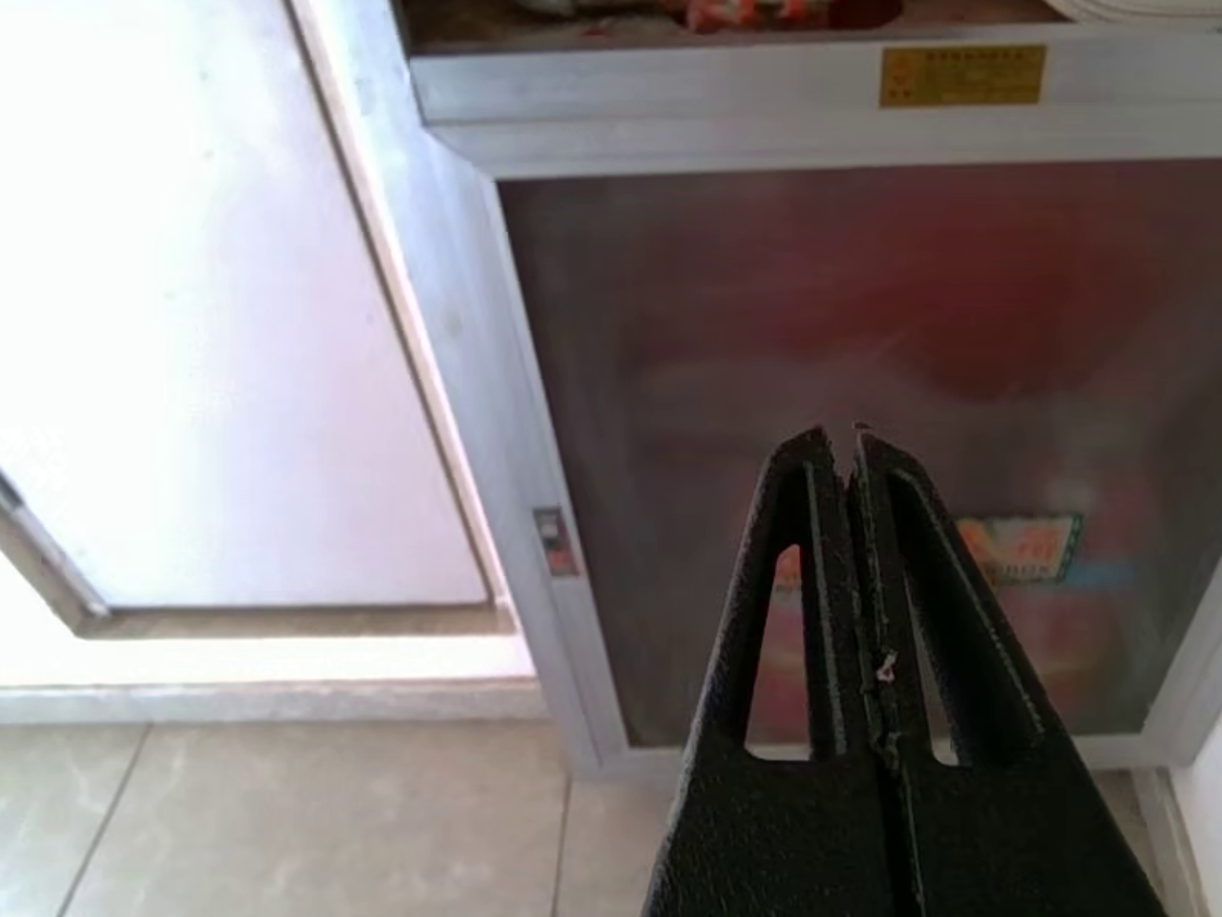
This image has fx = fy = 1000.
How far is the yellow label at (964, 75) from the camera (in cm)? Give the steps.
True size ~ 9.0 cm
Opposite edges: (881, 78), (1040, 74)
Size in the image = sqrt((1040 - 881)**2 + (78 - 74)**2) = 159 px
Distance = focal length * true size / size in the image = 1000 * 9.0 / 159 = 56.6 cm
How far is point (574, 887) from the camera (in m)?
1.198
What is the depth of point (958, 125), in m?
0.585
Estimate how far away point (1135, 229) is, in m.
0.637
